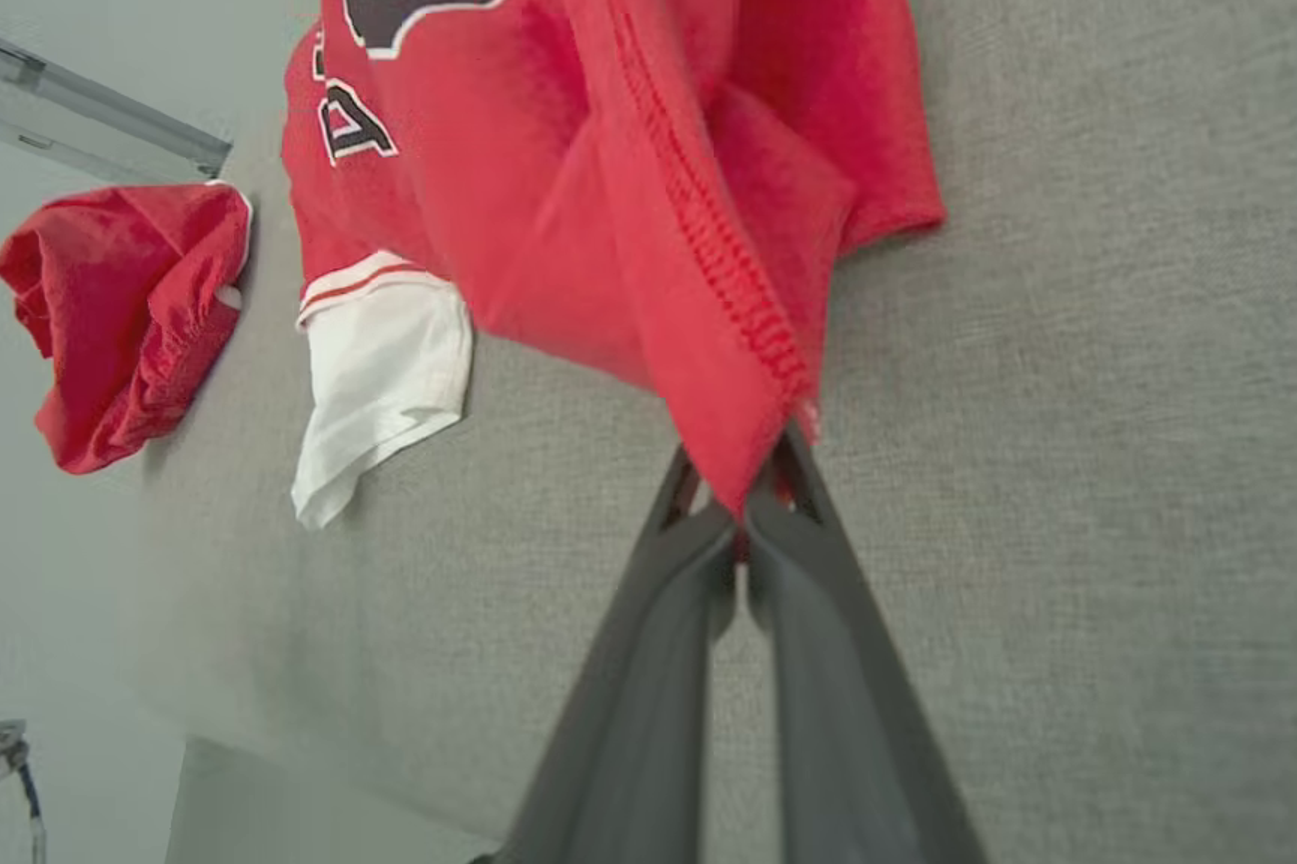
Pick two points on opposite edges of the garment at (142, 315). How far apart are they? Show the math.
Actual size ≈ 16.0 cm
Opposite edges: (110, 188), (172, 427)
Size in the image = √((172 - 110)² + (427 - 188)²) = 247 px
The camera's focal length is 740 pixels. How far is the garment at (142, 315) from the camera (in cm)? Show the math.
Depth = focal length × actual size / size in the image = 740 × 16.0 / 247 = 47.9 cm
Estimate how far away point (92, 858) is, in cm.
98.7
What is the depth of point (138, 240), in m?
0.465
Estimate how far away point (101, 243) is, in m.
0.447
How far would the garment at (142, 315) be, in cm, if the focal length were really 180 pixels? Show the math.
Depth = focal length × actual size / size in the image = 180 × 16.0 / 247 = 11.7 cm
